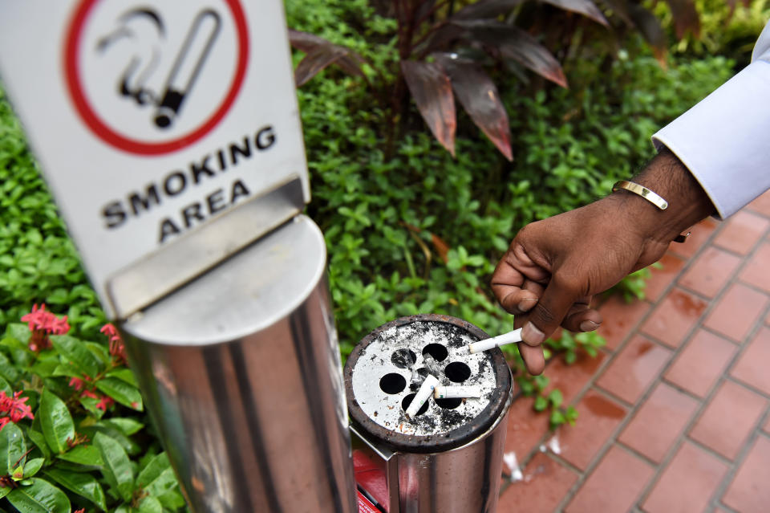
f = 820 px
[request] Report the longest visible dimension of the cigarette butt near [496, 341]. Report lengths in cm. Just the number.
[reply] 4
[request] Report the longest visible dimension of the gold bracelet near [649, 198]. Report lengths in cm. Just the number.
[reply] 7
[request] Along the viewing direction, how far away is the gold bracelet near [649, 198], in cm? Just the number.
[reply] 67
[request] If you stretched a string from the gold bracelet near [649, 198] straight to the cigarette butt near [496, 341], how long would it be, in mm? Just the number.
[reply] 185
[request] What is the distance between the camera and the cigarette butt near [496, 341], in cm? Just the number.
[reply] 60
